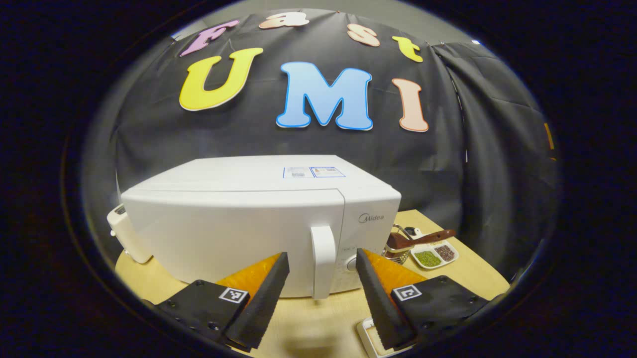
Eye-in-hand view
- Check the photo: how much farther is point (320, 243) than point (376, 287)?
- About 82 millimeters.
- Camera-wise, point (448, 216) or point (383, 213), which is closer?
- Point (383, 213).
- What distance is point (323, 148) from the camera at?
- About 544 millimeters.
